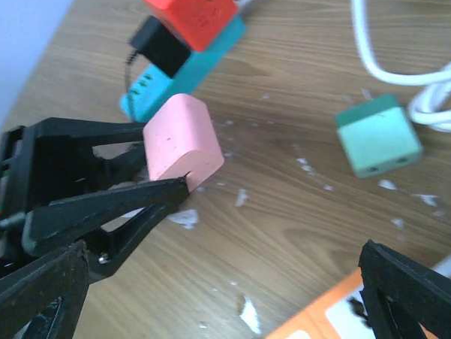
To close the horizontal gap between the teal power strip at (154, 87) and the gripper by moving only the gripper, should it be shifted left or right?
left
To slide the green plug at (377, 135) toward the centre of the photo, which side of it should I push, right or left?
right
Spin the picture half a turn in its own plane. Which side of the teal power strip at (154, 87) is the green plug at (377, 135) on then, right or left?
left
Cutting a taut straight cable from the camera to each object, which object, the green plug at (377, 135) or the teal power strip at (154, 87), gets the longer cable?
the teal power strip
